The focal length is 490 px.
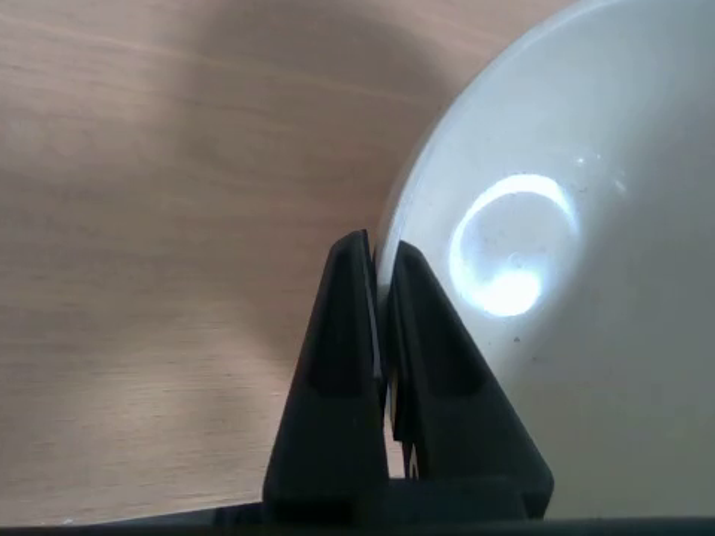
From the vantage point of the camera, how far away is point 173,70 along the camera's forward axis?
15.4cm

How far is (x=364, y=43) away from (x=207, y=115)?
0.220ft

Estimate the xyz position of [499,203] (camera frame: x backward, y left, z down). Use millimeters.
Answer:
(-163, -47, -21)

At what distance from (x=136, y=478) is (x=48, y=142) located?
10.0cm

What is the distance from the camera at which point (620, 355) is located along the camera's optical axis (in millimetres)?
169

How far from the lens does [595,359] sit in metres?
0.170

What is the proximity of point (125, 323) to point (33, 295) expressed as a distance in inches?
0.99

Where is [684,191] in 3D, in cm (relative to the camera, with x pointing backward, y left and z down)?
(-16.0, -10.5, -2.5)

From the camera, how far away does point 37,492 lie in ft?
0.409

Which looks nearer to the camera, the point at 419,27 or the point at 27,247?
the point at 27,247

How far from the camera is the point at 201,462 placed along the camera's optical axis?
5.57 inches

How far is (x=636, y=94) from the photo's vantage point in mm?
141

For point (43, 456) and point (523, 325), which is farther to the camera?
point (523, 325)

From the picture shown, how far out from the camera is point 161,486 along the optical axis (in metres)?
0.136

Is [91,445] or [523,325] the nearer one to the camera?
[91,445]

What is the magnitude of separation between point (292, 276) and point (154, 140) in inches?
2.39

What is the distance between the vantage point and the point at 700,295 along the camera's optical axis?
0.536 ft

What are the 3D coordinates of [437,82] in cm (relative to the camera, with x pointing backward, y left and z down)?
(-19.5, -3.1, -7.4)

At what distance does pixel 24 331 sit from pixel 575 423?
17.0cm

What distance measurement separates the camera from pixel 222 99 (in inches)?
6.29

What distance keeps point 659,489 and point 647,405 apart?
2.6 cm
